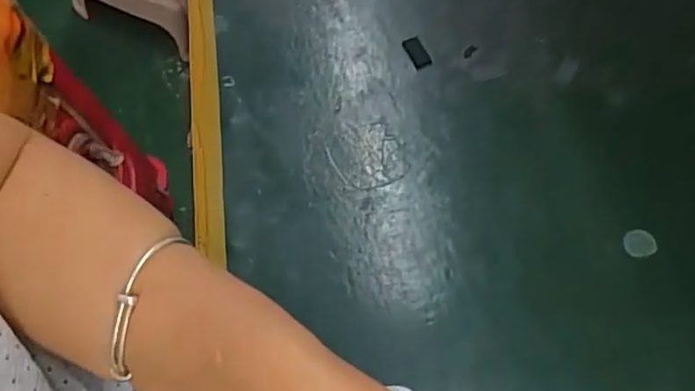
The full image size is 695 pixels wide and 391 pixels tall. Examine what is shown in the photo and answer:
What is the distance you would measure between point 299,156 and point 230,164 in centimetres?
3.9

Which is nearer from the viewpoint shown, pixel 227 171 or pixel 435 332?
pixel 435 332

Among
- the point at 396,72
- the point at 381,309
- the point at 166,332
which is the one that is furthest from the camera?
the point at 396,72

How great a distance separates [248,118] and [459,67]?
13.2 centimetres

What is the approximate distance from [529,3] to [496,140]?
0.364 feet

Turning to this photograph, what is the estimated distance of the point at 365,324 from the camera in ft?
0.91

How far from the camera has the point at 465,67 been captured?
1.128 feet

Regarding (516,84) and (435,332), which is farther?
(516,84)

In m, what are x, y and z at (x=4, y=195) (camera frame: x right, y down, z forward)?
(-0.156, 0.000, 0.259)

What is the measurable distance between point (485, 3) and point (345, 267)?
7.90 inches

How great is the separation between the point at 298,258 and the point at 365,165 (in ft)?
0.21

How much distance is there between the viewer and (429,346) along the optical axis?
28.0cm

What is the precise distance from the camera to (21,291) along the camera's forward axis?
0.24 meters

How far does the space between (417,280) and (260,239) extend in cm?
8.4

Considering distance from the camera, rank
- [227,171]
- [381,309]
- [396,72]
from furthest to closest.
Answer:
[396,72], [227,171], [381,309]

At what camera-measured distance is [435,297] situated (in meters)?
0.28

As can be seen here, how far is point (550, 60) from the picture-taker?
34.3cm

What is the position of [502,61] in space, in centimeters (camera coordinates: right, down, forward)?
(9.5, -8.3, 34.4)

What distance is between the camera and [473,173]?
0.31 m

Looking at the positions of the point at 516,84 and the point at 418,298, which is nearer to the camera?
the point at 418,298

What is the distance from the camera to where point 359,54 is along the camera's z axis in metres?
0.35

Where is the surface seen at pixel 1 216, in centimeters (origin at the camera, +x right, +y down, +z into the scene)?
(-15.5, 0.9, 25.3)

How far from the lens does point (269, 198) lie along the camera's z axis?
1.009 ft
